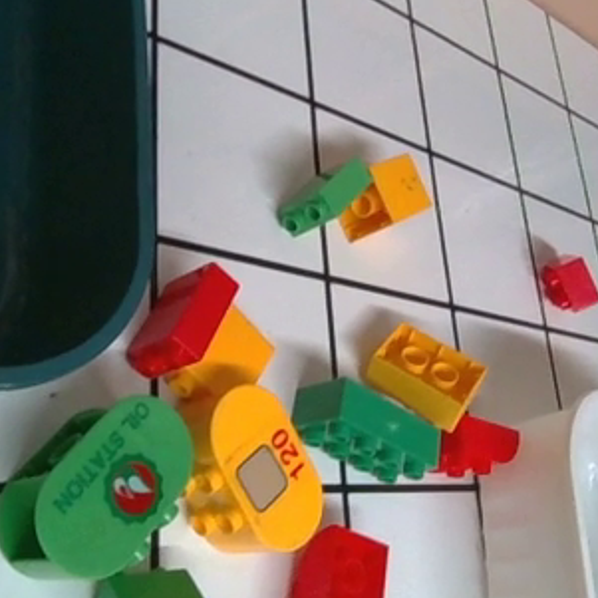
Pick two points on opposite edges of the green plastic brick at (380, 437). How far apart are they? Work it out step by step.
Actual span ≈ 7.0 cm
Endpoints: (296, 395), (436, 465)
Span in the image = √((436 − 296)² + (465 − 395)²) = 157 px
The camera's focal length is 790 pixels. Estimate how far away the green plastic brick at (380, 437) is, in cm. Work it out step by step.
Depth = focal length × actual span / span in the image = 790 × 7.0 / 157 = 35.2 cm
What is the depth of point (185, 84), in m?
0.365
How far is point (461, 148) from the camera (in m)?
0.517
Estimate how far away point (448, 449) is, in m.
0.379
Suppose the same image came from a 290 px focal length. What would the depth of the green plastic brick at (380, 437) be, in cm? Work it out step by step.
Depth = focal length × actual span / span in the image = 290 × 7.0 / 157 = 12.9 cm
